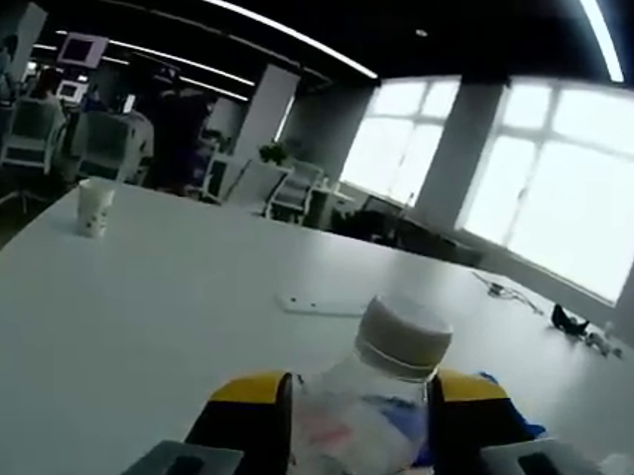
**So how far away from us is the flat card at (322, 305) in this picture? In m, please.**
approximately 0.521 m

**What's the camera's distance to the table at (113, 336)? In m, please.**
approximately 0.255 m

**Is the spot at pixel (516, 293) located more distant from the camera compared to the bottle at (357, 432)?**
yes

**What distance is the spot at pixel (593, 153) from the camera at? In m, please.**
approximately 1.755 m

**The spot at pixel (94, 349) or the paper cup at (95, 206): which one is farther away from the camera?**
the paper cup at (95, 206)

